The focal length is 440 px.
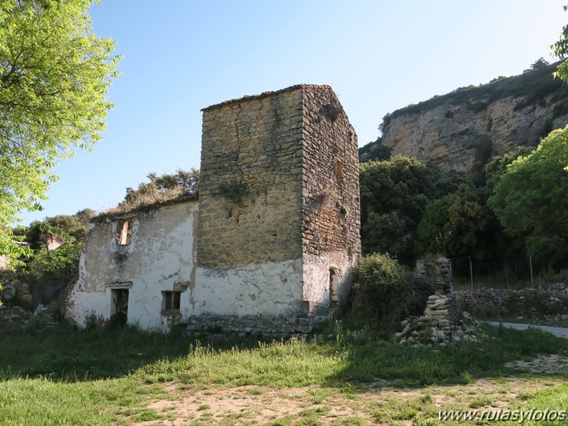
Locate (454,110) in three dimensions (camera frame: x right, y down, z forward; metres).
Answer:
(21.19, -12.68, 54.68)

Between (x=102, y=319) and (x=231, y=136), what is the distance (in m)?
7.78

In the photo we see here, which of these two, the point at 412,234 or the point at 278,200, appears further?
the point at 412,234

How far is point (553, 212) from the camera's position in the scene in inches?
907

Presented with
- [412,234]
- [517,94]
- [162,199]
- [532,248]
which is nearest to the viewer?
[162,199]

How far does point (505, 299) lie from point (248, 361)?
1503 centimetres

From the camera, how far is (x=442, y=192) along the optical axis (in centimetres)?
3576

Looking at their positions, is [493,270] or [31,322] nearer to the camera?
[31,322]

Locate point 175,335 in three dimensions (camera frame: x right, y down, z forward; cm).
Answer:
(-308, 346, 1254)

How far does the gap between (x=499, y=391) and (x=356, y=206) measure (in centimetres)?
915

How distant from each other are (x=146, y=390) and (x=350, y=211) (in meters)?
8.71

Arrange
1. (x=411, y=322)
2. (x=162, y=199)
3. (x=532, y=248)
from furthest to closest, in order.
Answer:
(x=532, y=248) > (x=162, y=199) > (x=411, y=322)

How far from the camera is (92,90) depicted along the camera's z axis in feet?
31.1

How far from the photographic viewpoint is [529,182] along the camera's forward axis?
24.6 metres

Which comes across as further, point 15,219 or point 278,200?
point 278,200

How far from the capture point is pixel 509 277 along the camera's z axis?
84.8ft

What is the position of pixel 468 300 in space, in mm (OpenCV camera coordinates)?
(8591, 4088, 20532)

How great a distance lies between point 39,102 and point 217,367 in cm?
624

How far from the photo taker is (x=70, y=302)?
53.0 feet

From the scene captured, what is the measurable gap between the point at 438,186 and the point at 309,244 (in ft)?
90.1

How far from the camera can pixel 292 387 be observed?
7.21 metres

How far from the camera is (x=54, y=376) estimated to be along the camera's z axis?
8635 millimetres

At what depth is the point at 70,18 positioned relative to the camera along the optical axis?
9314 millimetres
